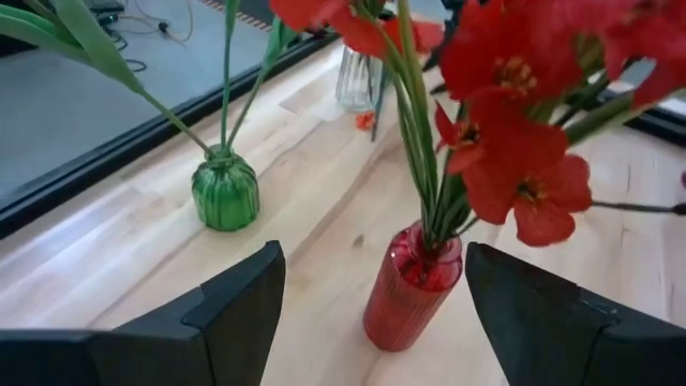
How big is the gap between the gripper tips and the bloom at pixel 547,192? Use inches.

2.1 inches

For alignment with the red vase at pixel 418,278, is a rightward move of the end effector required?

yes

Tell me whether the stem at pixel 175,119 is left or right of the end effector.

left

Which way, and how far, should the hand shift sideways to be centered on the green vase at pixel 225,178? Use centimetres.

left by 12.6 centimetres

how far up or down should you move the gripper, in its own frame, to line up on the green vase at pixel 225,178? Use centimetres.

down by 4.2 centimetres

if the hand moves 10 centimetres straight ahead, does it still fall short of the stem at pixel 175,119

yes

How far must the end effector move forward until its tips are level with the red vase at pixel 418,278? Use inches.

3.8 inches

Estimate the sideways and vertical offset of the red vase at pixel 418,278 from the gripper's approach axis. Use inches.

right by 1.4 inches, down by 2.8 inches

